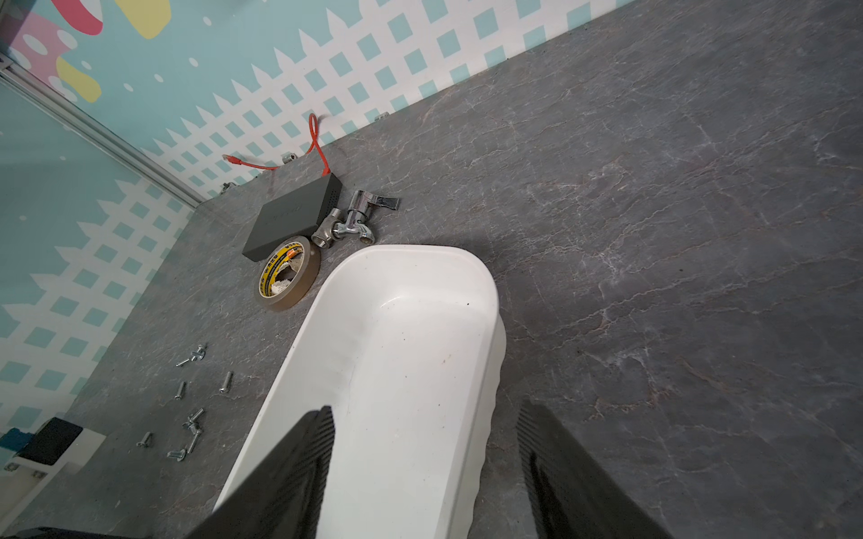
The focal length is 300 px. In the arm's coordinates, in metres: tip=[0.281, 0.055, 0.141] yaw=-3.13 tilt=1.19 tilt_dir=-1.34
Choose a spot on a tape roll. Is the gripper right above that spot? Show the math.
Tape roll: at (292, 266)
Where the gripper would land: (524, 475)
Error right in the picture ≈ -0.256 m
Error up in the picture ≈ 0.221 m
Picture right, in the arm's axes = (cos(yaw), sin(yaw)) = (cos(-3.13), sin(-3.13)) = (-1.000, -0.012)
Picture up, in the arm's axes = (-sin(yaw), cos(yaw)) = (0.012, -1.000)
Move = error right × picture right + error up × picture up = -0.256 × (-1.000, -0.012) + 0.221 × (0.012, -1.000) = (0.259, -0.218) m
Target = tip + move = (0.281, 0.055) + (0.259, -0.218) = (0.540, -0.163) m
Length of the move = √(0.259² + (-0.218)²) = 0.339 m
Lined up (within 0.02 m)? 0.339 ≥ 0.02, so no
